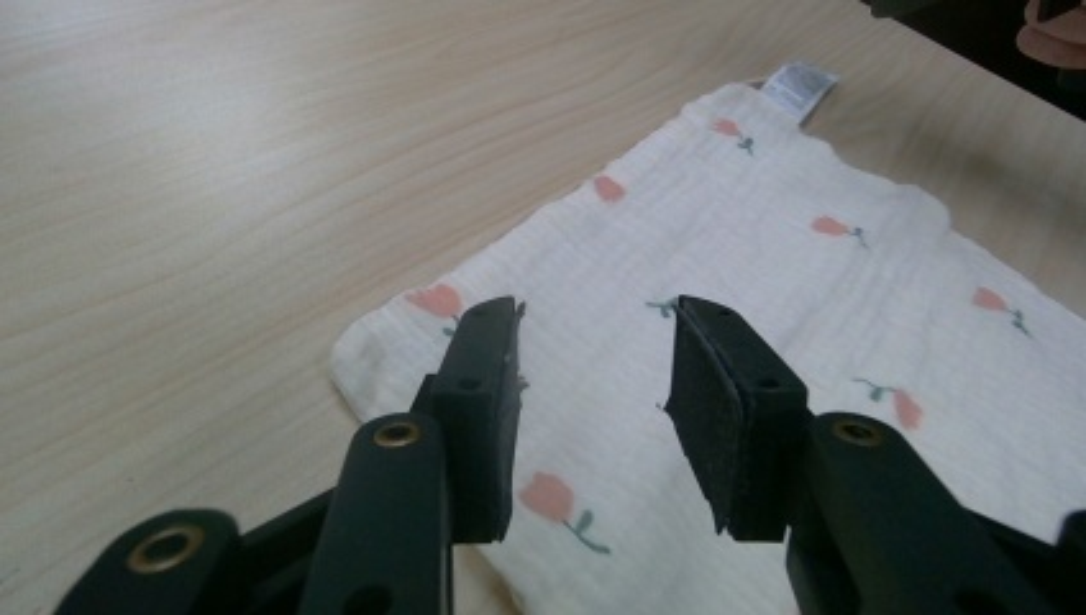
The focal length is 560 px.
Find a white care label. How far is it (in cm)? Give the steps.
Location: (797, 85)
Opposite edges: (782, 70), (818, 99)
Size in the image = sqrt((818 - 782)**2 + (99 - 70)**2) = 46 px
Actual size ~ 3.0 cm
Distance = focal length * actual size / size in the image = 560 * 3.0 / 46 = 36.5 cm
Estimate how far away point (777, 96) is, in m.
0.330
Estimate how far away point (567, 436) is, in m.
0.170
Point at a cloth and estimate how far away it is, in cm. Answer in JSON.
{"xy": [728, 216], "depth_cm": 25.1}
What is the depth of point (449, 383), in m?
0.077
